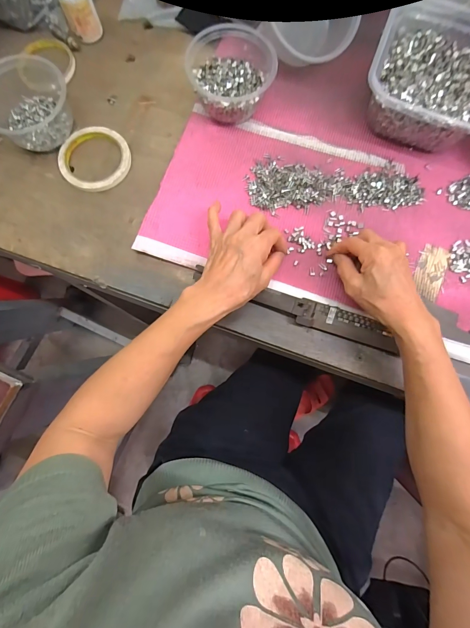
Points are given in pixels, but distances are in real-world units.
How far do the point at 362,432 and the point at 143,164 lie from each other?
0.549 meters

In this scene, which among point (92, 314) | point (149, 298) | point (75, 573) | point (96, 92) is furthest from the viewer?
point (92, 314)

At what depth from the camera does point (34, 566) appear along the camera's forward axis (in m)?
0.186

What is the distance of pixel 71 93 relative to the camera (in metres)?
0.454

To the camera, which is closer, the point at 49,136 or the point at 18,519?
the point at 18,519

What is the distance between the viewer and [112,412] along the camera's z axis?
312 millimetres

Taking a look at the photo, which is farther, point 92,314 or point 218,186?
point 92,314

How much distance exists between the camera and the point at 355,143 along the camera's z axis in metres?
0.437

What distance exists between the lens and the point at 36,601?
0.172 meters

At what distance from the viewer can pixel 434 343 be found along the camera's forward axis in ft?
1.010

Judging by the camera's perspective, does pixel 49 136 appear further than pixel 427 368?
Yes

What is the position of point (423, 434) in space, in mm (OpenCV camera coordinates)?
(192, 122, 309)

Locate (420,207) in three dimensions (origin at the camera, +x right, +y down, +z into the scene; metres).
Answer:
(0.255, -0.146, 0.418)

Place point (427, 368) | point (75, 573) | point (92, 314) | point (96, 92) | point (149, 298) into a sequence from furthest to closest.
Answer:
point (92, 314) > point (96, 92) > point (149, 298) > point (427, 368) > point (75, 573)

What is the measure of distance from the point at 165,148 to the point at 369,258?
1.066ft

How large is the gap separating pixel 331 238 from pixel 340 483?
386mm

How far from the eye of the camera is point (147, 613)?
0.189 metres

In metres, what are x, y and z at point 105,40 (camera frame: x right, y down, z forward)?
(-0.204, -0.430, 0.480)

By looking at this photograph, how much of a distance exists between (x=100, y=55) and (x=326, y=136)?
37.3 cm

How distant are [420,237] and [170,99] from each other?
0.414 meters

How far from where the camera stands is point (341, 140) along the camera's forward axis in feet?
1.432

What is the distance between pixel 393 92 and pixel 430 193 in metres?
0.139

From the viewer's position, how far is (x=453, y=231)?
414 millimetres
